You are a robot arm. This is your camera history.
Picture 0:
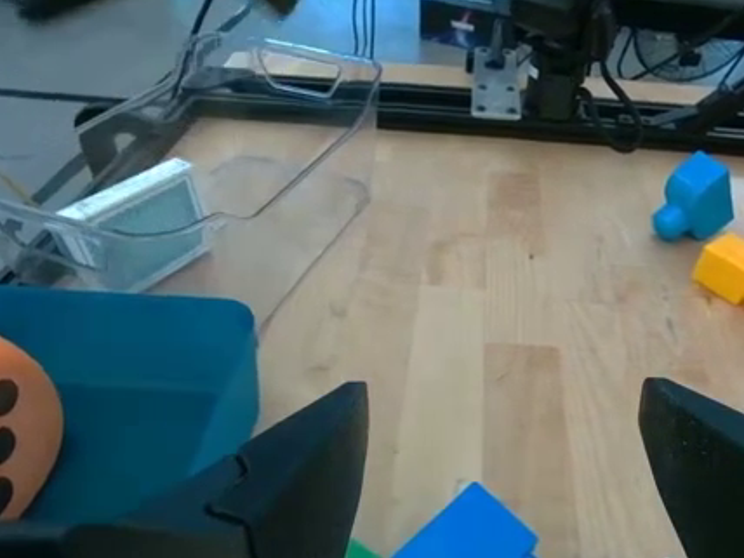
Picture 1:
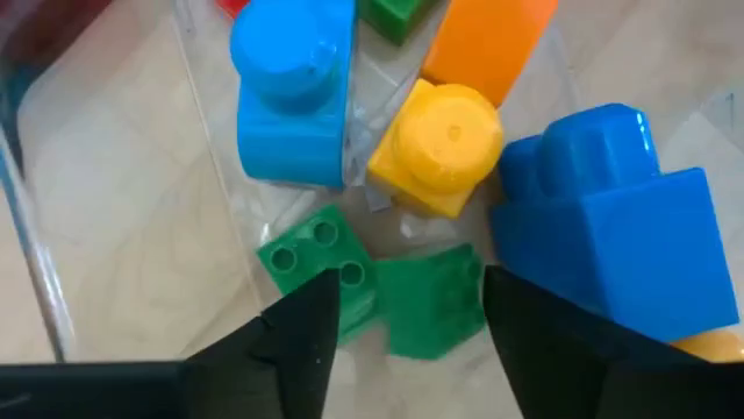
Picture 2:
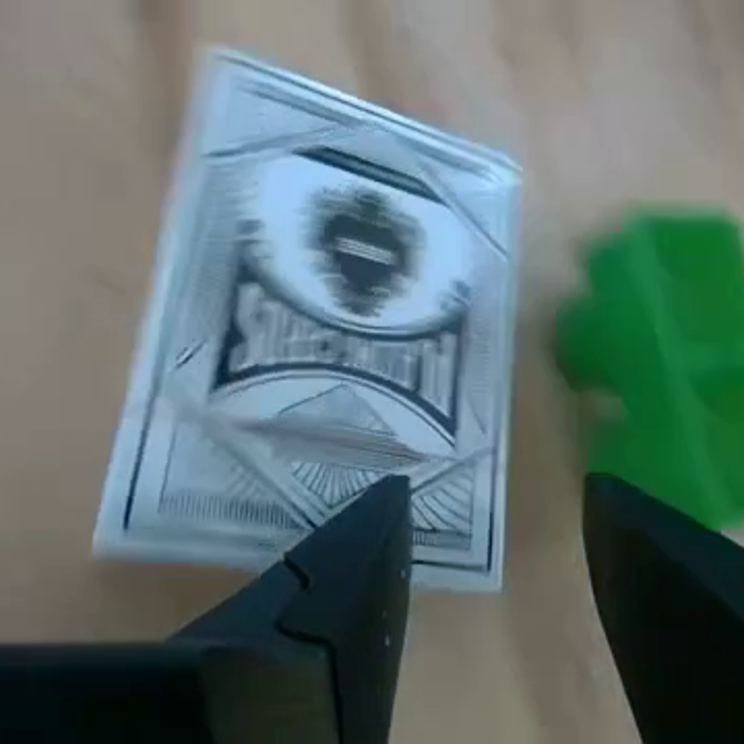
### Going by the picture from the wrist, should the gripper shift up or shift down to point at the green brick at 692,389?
Up.

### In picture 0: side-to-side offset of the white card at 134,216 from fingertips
8.2 inches to the left.

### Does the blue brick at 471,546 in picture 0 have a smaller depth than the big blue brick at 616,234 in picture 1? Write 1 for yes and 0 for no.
0

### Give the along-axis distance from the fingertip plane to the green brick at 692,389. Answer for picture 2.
Approximately 0.8 inches.

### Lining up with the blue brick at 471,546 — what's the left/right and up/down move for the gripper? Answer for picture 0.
0.0 inches to the left, 4.8 inches down.

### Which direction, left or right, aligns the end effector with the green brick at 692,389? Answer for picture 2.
Right.

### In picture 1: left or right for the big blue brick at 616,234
Right.

